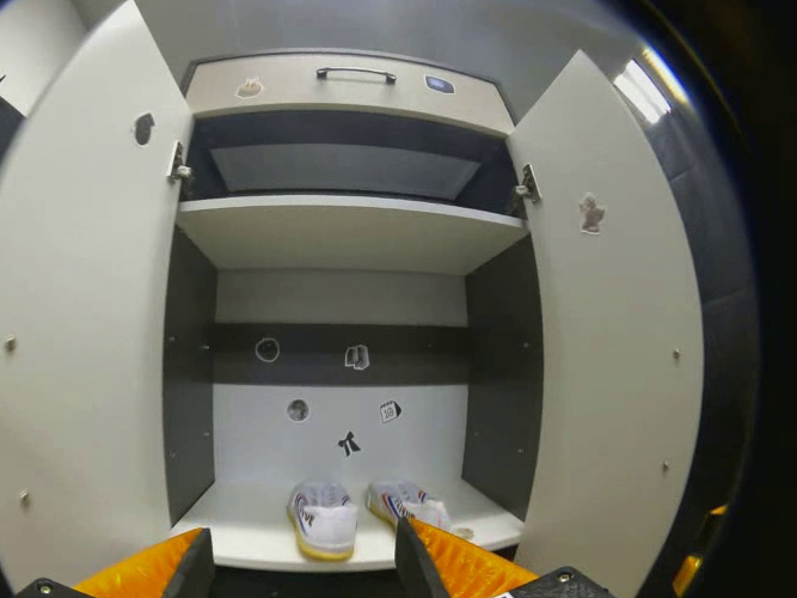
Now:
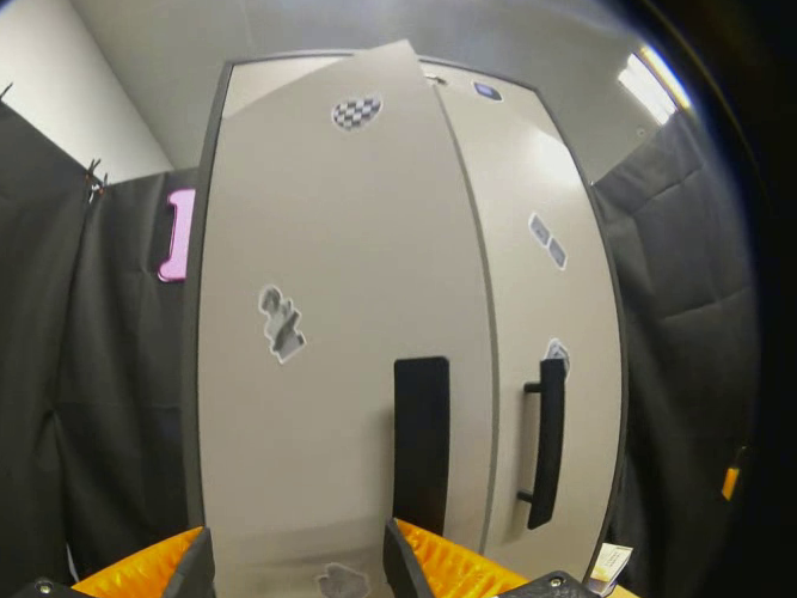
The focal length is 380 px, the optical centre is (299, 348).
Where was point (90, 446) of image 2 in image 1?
hidden
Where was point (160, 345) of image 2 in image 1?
hidden
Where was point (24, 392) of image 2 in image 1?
hidden
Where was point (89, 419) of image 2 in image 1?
hidden
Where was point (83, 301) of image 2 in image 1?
hidden
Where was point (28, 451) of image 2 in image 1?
hidden
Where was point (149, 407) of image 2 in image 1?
hidden
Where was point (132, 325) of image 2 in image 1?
hidden
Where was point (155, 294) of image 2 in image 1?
hidden
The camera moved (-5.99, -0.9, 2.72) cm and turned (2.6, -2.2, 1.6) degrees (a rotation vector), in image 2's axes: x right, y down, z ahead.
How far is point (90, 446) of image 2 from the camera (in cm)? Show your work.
Match in image 1: hidden, so can't triangulate
Depth by eye ≈ 97.7 cm
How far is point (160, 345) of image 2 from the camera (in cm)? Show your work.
Match in image 1: hidden, so can't triangulate
Depth by eye ≈ 102.1 cm
